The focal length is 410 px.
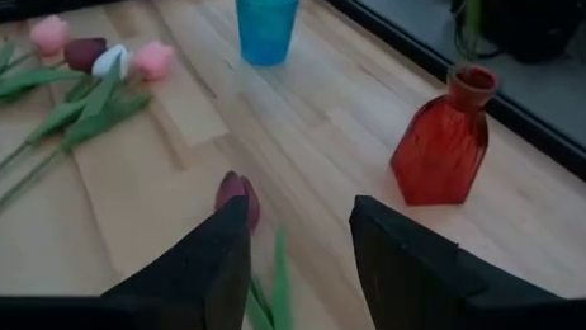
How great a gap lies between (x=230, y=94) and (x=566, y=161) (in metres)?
0.33

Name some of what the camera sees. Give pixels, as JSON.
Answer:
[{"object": "maroon tulip", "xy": [236, 187]}]

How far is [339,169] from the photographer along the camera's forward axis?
36.5 centimetres

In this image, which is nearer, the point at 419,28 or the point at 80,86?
the point at 80,86

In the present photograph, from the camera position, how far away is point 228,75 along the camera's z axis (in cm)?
44.5

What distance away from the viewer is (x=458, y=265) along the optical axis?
0.231ft

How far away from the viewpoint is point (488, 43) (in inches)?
88.66

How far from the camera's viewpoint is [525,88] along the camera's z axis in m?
2.03

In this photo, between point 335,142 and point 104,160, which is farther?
point 335,142

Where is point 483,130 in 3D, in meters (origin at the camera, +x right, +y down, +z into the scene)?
(0.141, -0.026, 0.314)

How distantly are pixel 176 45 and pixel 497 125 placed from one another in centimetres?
36.5

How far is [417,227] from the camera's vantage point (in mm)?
87

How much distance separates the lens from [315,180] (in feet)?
1.16

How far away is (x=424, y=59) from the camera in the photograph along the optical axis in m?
0.49

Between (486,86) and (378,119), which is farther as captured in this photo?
(378,119)

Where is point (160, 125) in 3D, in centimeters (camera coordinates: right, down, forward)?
(-12.5, -3.8, 38.0)

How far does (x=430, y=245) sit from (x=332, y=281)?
0.22m

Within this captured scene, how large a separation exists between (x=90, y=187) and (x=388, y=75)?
334 millimetres
